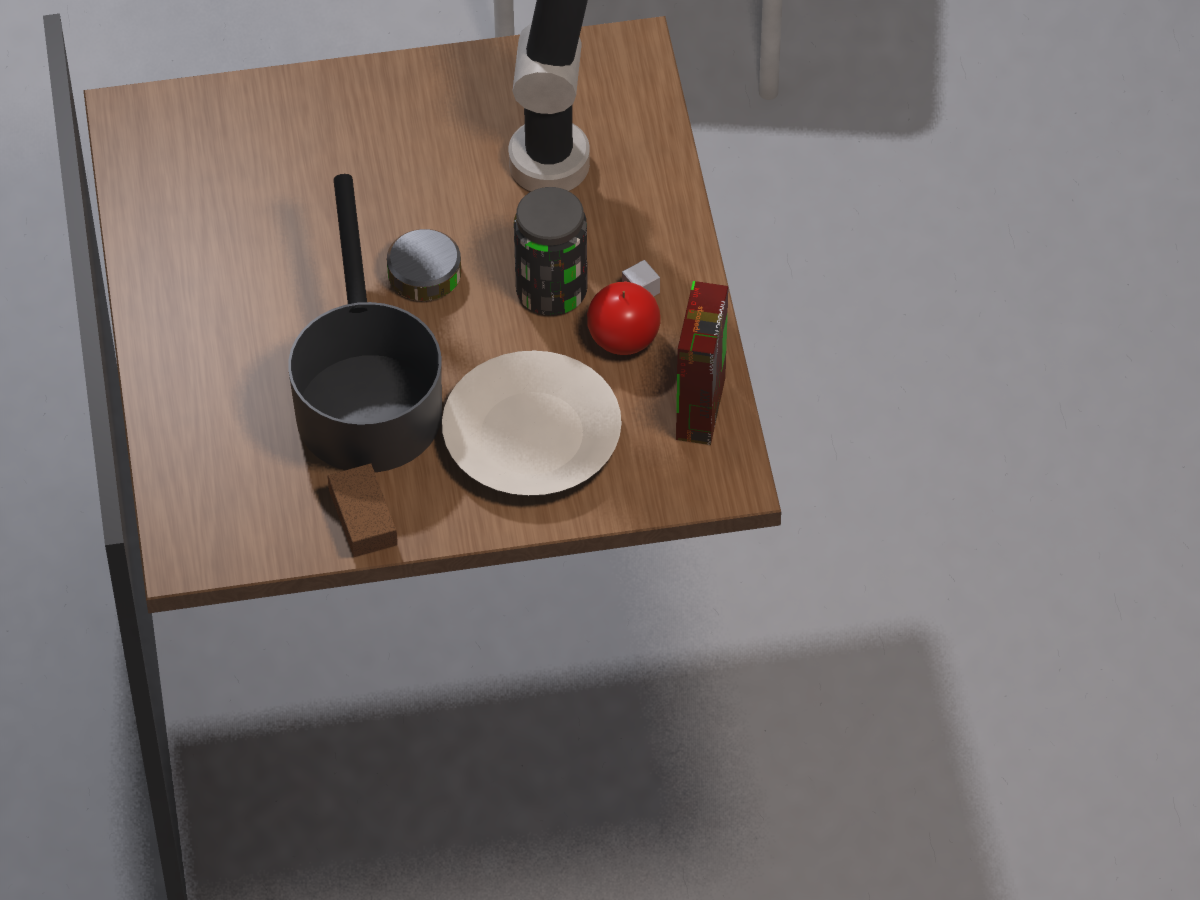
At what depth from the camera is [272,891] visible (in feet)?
17.283

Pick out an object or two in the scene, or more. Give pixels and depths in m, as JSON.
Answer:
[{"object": "jar", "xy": [550, 251], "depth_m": 4.693}, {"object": "box", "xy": [362, 510], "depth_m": 4.598}]

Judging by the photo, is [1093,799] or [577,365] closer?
[577,365]

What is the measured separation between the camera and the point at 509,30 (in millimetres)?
5955

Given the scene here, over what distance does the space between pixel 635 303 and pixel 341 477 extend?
1.276 ft

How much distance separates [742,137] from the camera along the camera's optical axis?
5.991 metres

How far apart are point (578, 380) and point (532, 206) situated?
203 mm

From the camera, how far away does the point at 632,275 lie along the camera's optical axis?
4788 mm

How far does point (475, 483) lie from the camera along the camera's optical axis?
4.656m

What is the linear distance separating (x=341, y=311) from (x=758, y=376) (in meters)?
1.171

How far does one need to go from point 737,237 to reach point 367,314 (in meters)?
1.277

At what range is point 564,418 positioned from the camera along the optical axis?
470.3cm

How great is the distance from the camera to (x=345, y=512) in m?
4.597

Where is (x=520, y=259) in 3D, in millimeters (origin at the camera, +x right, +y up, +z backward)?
(-90, 215, -4733)

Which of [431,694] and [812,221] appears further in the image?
[812,221]

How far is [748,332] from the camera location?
5784mm

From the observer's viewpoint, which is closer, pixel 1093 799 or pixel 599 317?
pixel 599 317

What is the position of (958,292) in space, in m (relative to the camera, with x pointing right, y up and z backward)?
(0.499, 0.219, -5.824)
